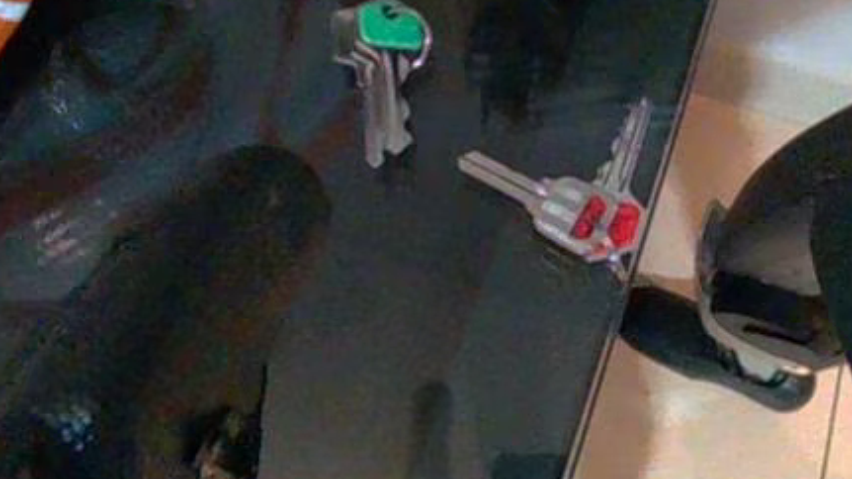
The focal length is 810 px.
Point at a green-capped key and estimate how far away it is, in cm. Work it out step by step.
Pixel: (390, 28)
Edge pixels: (358, 23), (424, 23)
Size in the image = 424 - 358 = 66 px
Physical size: about 2.0 cm
Distance = focal length * physical size / size in the image = 810 * 2.0 / 66 = 24.5 cm
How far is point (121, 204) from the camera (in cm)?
23.7
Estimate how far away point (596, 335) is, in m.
0.222
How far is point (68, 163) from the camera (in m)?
0.242
